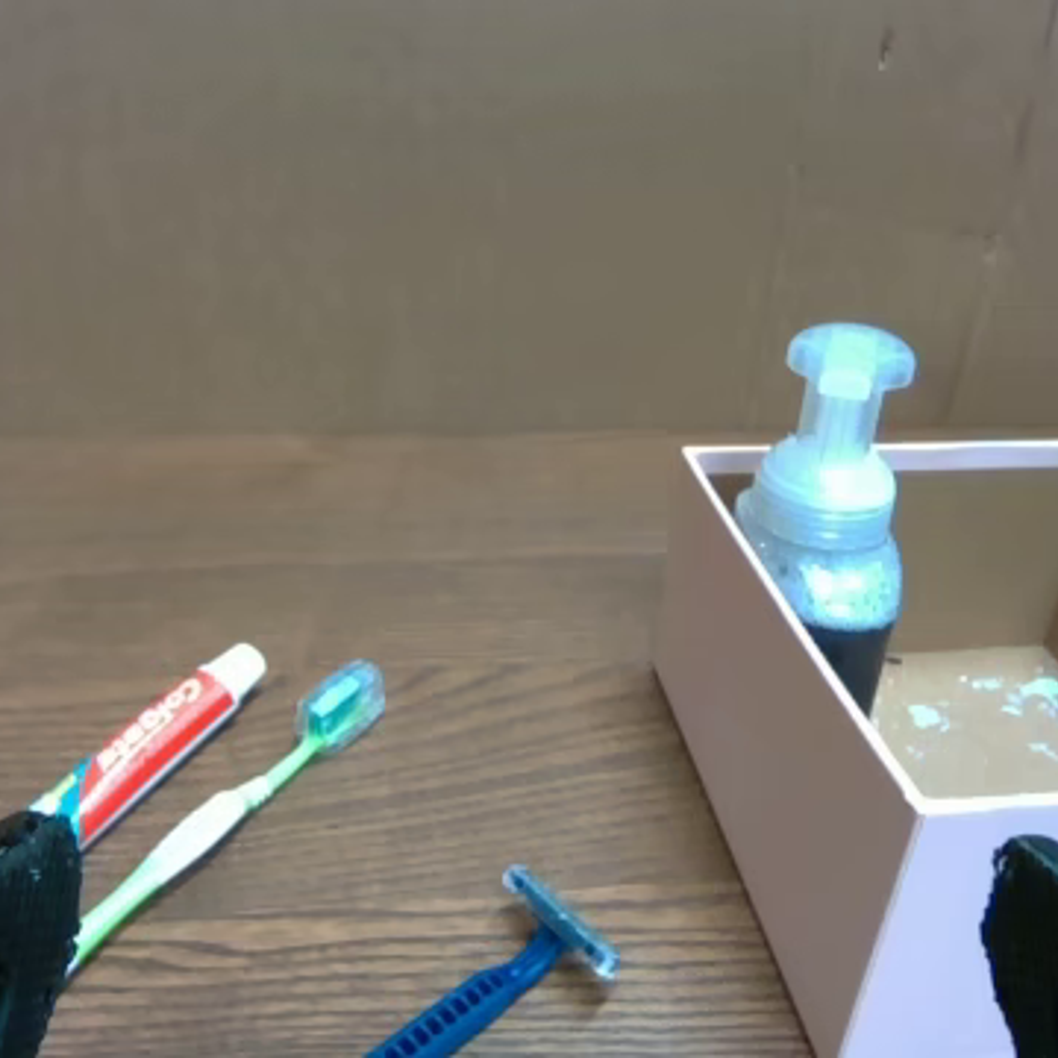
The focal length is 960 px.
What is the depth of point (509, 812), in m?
0.333
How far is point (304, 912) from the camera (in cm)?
29.3
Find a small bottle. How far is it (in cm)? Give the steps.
Position in the image: (815, 504)
Opposite edges: (735, 511), (888, 520)
Apparent span = √((888 − 735)² + (520 − 511)²) = 153 px
True span ≈ 4.5 cm
Distance = focal length × true span ÷ apparent span = 960 × 4.5 ÷ 153 = 28.2 cm
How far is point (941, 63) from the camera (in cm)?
53.8
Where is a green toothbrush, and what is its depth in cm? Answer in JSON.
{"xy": [339, 706], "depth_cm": 35.1}
